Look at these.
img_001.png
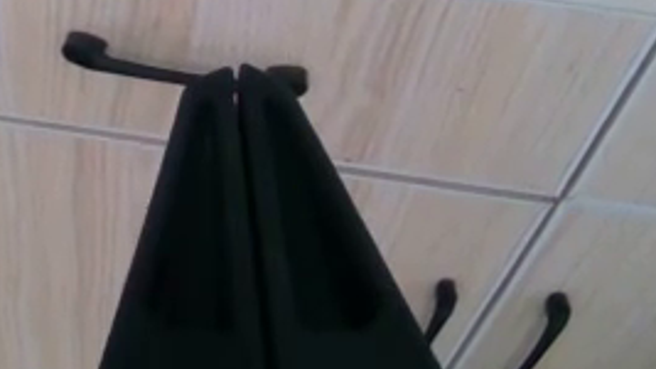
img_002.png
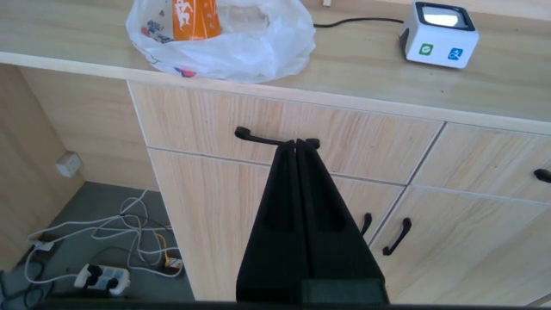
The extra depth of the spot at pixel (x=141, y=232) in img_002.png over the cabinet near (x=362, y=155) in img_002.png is 798 millimeters.
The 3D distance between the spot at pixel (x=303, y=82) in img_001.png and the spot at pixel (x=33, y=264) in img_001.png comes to 263 millimeters.
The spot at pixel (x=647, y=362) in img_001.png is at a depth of 639 millimeters.
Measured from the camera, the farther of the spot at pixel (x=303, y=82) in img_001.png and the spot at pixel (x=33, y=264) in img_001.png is the spot at pixel (x=33, y=264) in img_001.png.
